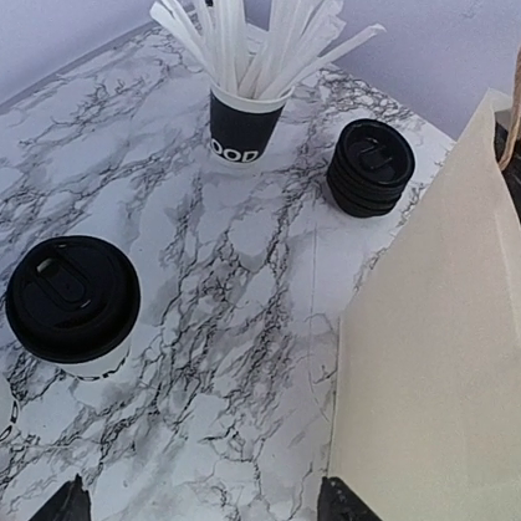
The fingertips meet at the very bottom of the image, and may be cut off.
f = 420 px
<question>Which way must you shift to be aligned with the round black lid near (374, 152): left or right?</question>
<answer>For the round black lid near (374, 152), it's right.</answer>
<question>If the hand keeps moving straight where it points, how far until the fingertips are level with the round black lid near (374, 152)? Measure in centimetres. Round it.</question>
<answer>Looks like 38 cm.</answer>
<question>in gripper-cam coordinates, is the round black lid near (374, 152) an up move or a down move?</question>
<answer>Go up to aim at the round black lid near (374, 152).</answer>
